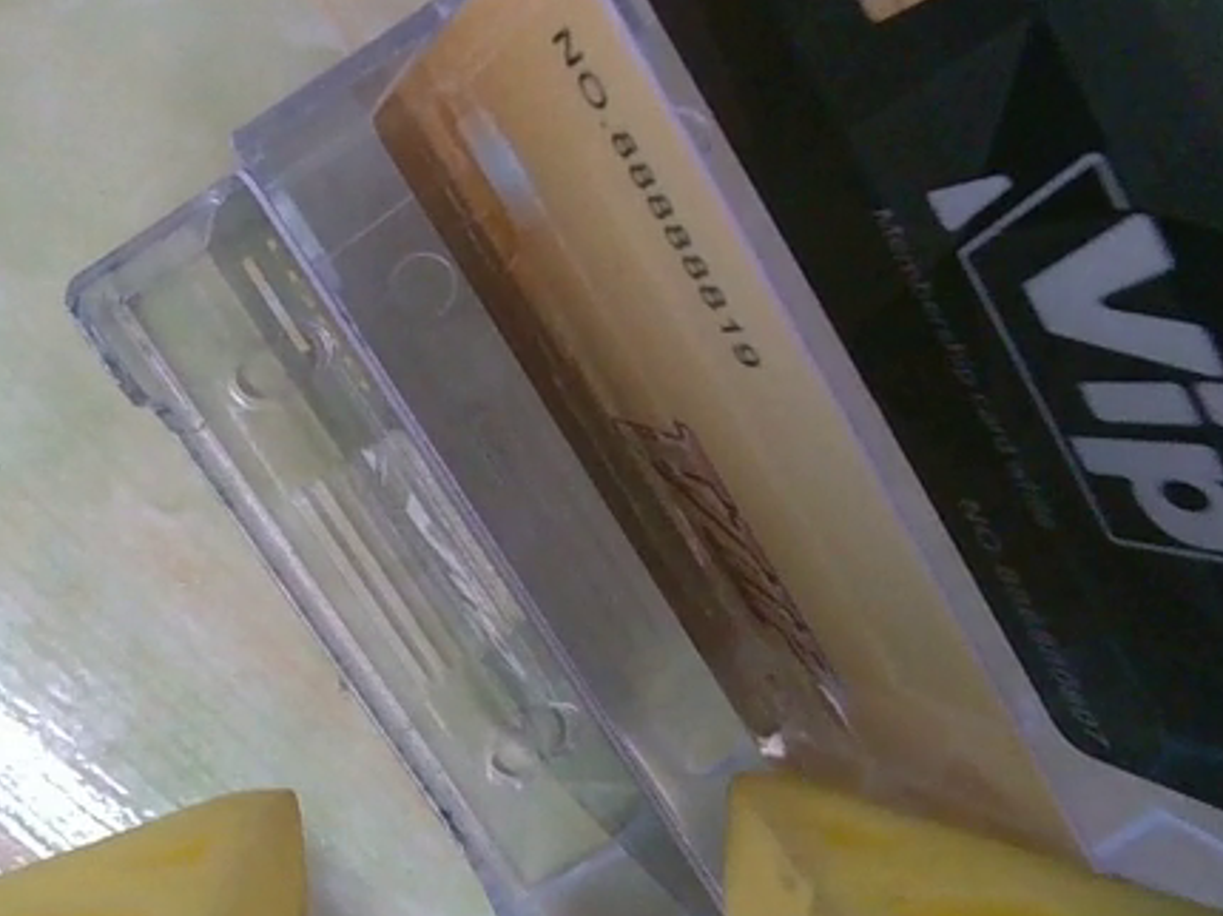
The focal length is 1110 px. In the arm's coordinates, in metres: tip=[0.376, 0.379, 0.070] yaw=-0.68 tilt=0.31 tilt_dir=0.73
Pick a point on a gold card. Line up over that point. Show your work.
Gold card: pixel (712, 453)
Going straight down, the gripper lands at: (487, 620)
Gap right in the picture ≈ 0.016 m
Gap up in the picture ≈ 0.032 m
Picture right, in the arm's axes = (cos(yaw), sin(yaw)) = (cos(-0.68), sin(-0.68)) = (0.778, -0.629)
Picture up, in the arm's axes = (-sin(yaw), cos(yaw)) = (0.629, 0.778)
Move = gap right · picture right + gap up · picture up = 0.016 · (0.778, -0.629) + 0.032 · (0.629, 0.778) = (0.033, 0.015) m
Target = tip + move = (0.376, 0.379) + (0.033, 0.015) = (0.409, 0.394) m
Distance to move = √(0.033² + 0.015²) = 0.036 m
Lined up already (within 0.02 m)? 0.036 ≥ 0.02, so no
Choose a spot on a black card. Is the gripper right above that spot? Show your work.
Black card: pixel (1082, 254)
Going straight down, the gripper lands at: (487, 620)
Gap right in the picture ≈ 0.035 m
Gap up in the picture ≈ 0.048 m
Picture right, in the arm's axes = (cos(yaw), sin(yaw)) = (cos(-0.68), sin(-0.68)) = (0.778, -0.629)
Picture up, in the arm's axes = (-sin(yaw), cos(yaw)) = (0.629, 0.778)
Move = gap right · picture right + gap up · picture up = 0.035 · (0.778, -0.629) + 0.048 · (0.629, 0.778) = (0.057, 0.015) m
Target = tip + move = (0.376, 0.379) + (0.057, 0.015) = (0.433, 0.394) m
Distance to move = √(0.057² + 0.015²) = 0.059 m
Lined up (within 0.02 m)? 0.059 ≥ 0.02, so no
